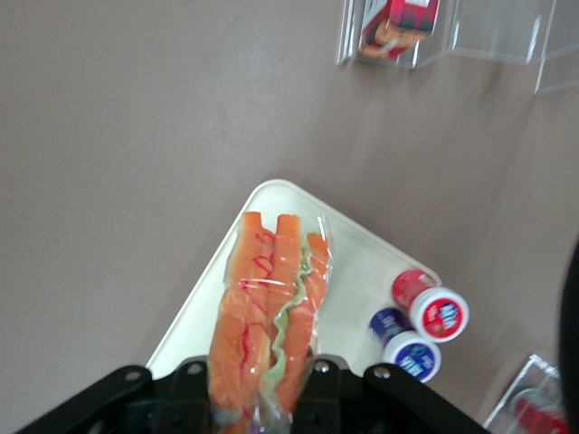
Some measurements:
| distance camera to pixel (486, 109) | 40.2 centimeters |
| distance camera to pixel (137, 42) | 36.4 centimeters |
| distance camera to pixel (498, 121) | 40.5 centimeters |
